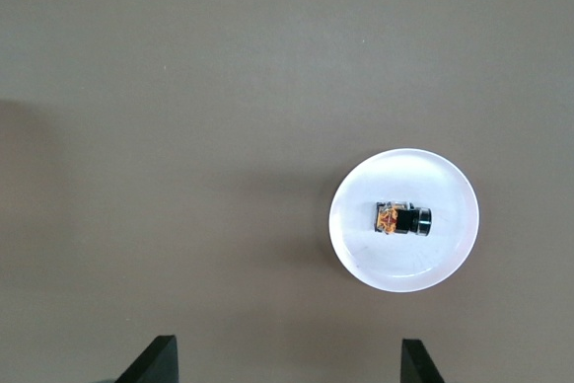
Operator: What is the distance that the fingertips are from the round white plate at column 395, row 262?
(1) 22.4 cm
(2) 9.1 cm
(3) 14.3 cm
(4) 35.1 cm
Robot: 4
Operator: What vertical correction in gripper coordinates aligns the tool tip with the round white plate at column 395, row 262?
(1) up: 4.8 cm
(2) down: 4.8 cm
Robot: 2
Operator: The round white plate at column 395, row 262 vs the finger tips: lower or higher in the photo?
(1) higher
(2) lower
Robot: 1
